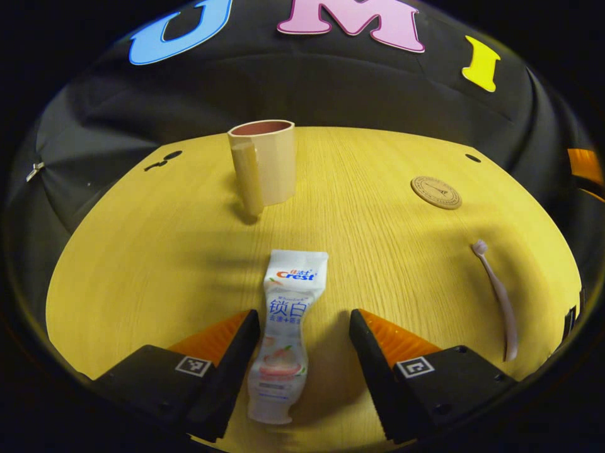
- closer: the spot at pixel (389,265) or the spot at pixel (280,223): the spot at pixel (389,265)
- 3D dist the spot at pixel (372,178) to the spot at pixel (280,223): 6.7 inches
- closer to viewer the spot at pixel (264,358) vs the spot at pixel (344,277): the spot at pixel (264,358)
